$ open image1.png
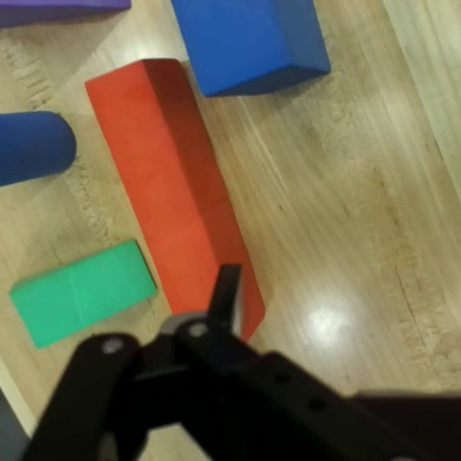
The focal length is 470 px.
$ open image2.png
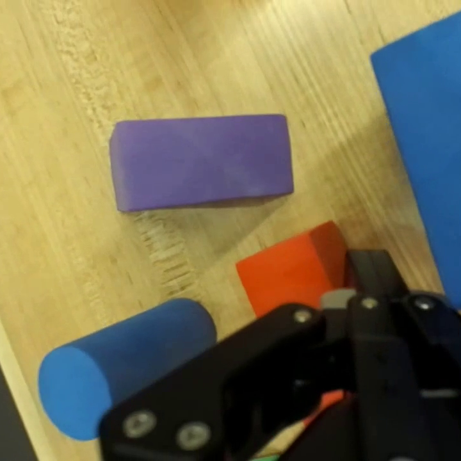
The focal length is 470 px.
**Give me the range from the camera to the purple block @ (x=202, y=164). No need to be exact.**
201 mm

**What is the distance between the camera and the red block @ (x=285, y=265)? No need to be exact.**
185 mm

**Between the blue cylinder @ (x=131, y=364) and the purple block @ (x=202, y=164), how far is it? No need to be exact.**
87 mm

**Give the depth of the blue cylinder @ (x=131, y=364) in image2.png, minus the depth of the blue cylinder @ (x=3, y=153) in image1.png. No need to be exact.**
-48 mm

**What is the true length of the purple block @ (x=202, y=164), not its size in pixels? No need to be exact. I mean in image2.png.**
78 mm

